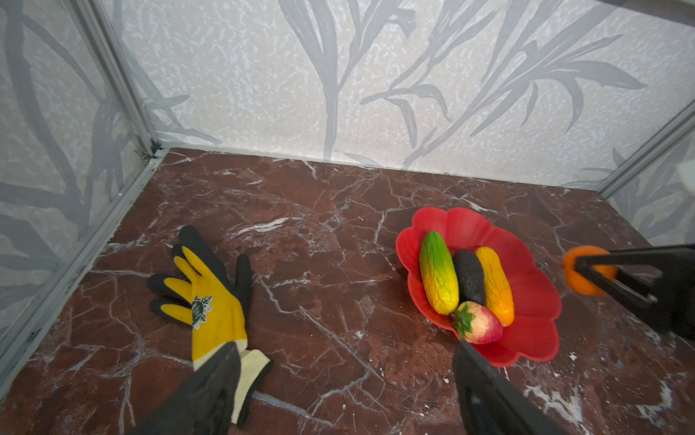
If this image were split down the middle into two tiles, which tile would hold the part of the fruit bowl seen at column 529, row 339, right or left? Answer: Right.
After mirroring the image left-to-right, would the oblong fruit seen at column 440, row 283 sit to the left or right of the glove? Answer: Left.
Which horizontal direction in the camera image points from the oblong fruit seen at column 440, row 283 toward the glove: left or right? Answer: Left.
